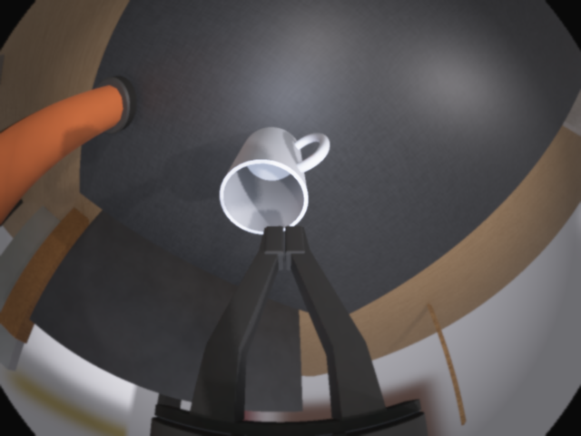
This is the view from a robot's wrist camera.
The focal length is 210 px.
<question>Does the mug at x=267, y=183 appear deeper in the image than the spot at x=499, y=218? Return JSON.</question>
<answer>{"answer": false}</answer>
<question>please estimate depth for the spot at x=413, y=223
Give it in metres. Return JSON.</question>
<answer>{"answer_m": 0.357}</answer>
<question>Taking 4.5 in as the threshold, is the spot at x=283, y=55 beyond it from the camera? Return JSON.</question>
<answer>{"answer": true}</answer>
